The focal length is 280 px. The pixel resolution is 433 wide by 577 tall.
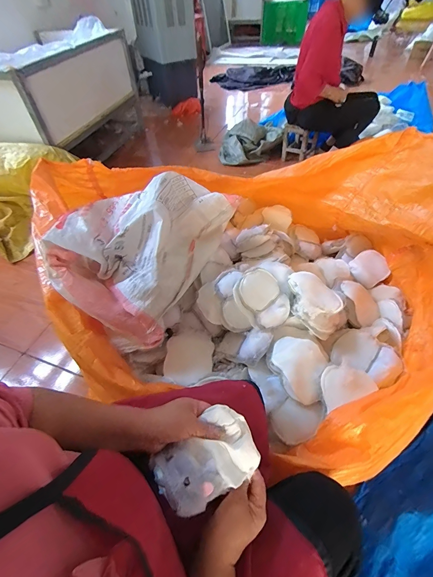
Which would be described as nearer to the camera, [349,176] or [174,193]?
[174,193]

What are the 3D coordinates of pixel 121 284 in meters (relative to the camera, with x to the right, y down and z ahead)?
(-0.260, -0.012, 0.776)

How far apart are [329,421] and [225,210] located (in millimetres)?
666

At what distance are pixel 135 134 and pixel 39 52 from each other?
0.931 meters

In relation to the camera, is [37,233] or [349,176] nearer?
[37,233]

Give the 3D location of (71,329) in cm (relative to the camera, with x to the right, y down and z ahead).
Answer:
(-38.6, 10.8, 75.5)

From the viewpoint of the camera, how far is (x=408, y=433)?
22.63 inches

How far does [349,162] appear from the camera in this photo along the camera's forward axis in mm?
1067

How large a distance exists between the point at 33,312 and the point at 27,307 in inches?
1.78

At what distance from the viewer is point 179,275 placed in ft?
2.625

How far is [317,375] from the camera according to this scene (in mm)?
700

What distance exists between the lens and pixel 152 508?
0.313 m

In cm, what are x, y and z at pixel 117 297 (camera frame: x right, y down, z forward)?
(-26.6, 2.5, 76.2)

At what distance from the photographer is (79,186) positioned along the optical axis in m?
0.960

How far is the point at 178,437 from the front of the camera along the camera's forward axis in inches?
16.45

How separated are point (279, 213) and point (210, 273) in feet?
1.820

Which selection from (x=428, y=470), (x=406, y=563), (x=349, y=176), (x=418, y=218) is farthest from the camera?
(x=349, y=176)

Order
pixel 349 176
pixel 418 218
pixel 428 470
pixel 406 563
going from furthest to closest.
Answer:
pixel 349 176 > pixel 418 218 > pixel 428 470 > pixel 406 563

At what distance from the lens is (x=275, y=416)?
0.701 m

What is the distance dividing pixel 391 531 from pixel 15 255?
1.767 m

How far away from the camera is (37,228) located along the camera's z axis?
84.5cm

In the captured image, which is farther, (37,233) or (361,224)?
(361,224)

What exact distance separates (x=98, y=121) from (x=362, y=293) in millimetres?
1917
